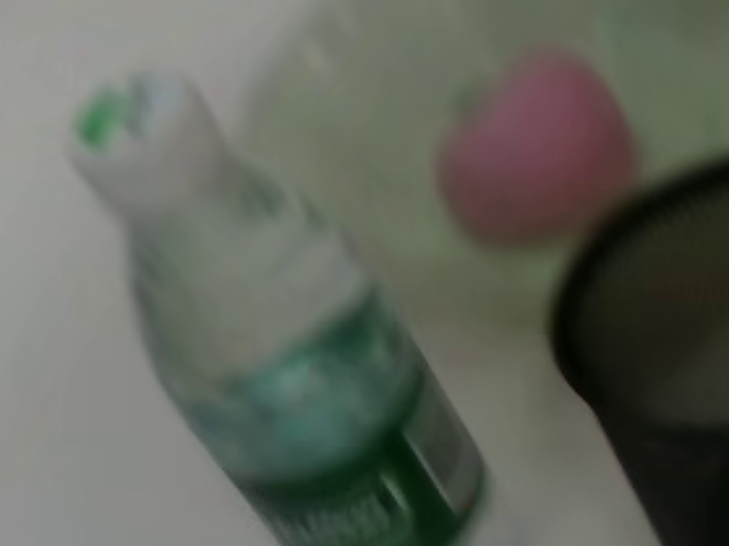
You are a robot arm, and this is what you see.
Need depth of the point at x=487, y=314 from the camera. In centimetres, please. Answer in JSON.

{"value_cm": 52.6}

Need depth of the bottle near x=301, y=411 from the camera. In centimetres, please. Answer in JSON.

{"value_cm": 37.4}

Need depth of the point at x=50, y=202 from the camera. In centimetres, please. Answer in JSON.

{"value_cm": 71.1}

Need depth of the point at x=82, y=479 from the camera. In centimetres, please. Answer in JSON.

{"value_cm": 55.6}

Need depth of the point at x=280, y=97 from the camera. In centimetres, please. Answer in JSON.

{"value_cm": 58.2}

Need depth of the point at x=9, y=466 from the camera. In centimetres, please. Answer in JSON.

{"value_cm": 57.9}

